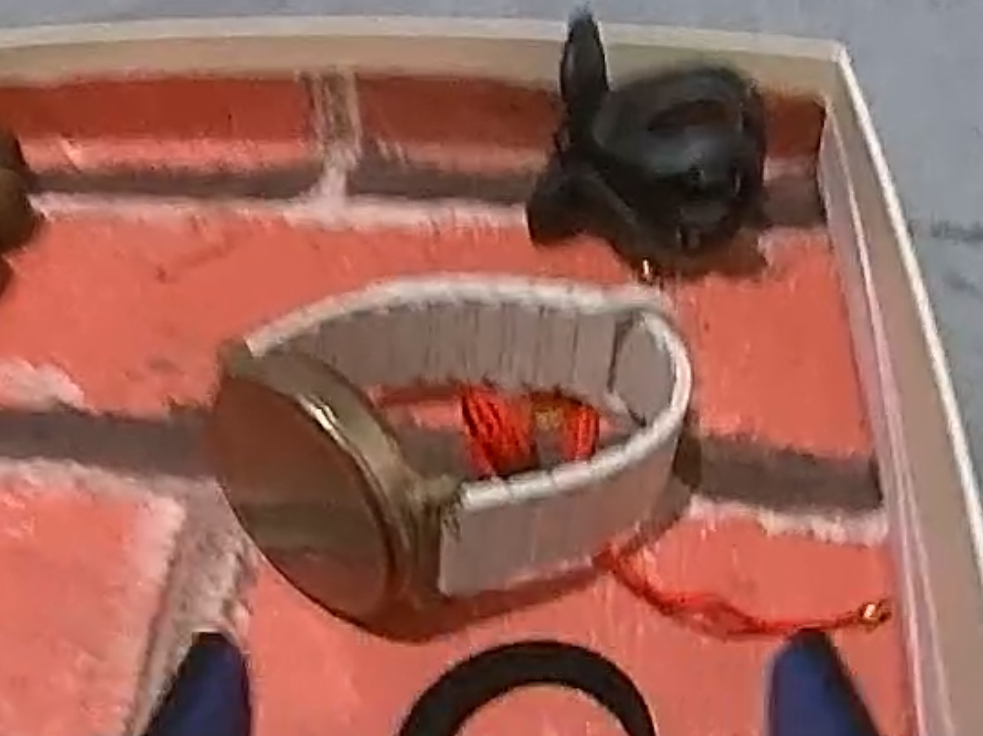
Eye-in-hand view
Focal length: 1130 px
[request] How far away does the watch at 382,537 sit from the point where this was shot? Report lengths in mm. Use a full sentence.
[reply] The camera sees the watch at 382,537 at a depth of 161 mm.
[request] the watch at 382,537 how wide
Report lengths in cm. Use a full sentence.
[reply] The watch at 382,537 is roughly 7.9 cm across.
